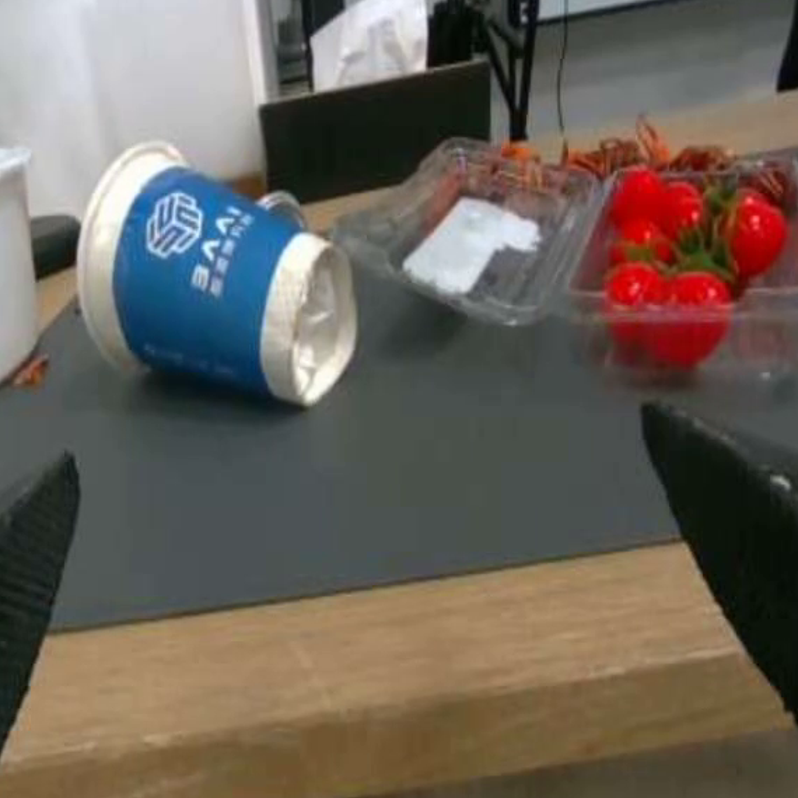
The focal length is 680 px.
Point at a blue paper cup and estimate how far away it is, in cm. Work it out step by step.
Position in the image: (203, 283)
Opposite edges: (80, 243), (353, 297)
Span in the image = √((353 - 80)² + (297 - 243)²) = 278 px
Physical span ≈ 13.0 cm
Depth = focal length · physical span / span in the image = 680 · 13.0 / 278 = 31.8 cm
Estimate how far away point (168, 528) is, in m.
0.248
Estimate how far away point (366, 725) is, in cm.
16.9
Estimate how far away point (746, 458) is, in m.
0.093
